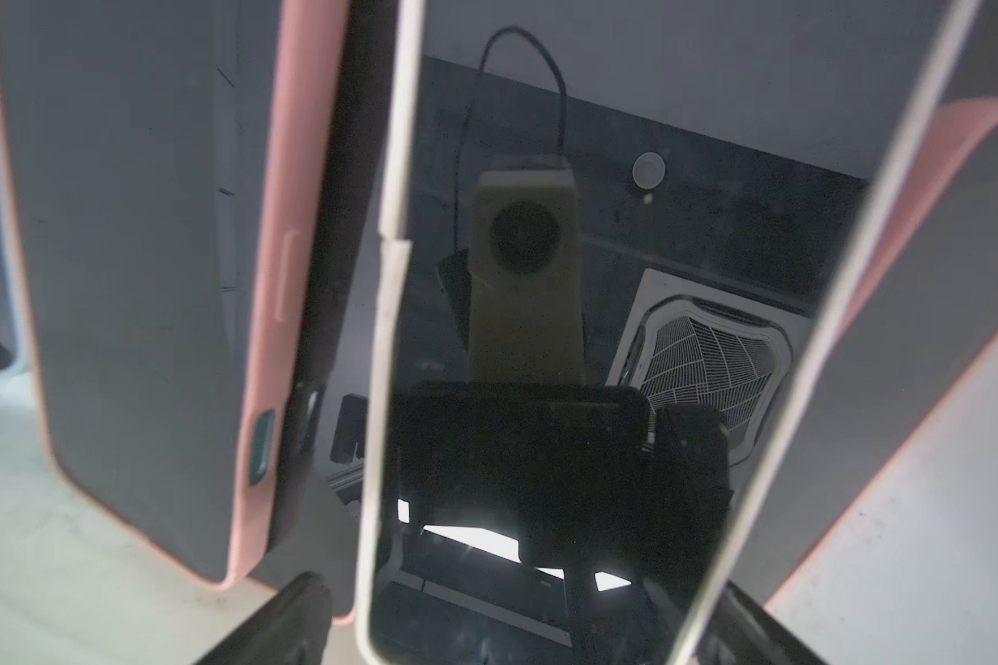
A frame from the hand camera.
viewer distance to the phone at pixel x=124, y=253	9 cm
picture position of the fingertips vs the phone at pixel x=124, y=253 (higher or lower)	lower
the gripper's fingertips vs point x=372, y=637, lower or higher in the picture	higher
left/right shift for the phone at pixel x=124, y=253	9 cm left
